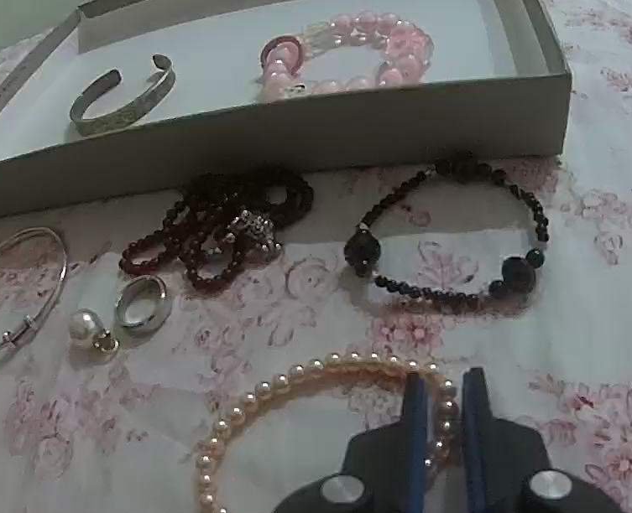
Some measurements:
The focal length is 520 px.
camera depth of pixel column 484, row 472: 0.075 meters
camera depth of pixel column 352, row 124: 0.170 meters
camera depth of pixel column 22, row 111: 0.311 meters
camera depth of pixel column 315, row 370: 0.140 meters
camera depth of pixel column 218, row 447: 0.132 meters
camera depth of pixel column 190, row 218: 0.187 meters
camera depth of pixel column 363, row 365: 0.136 meters
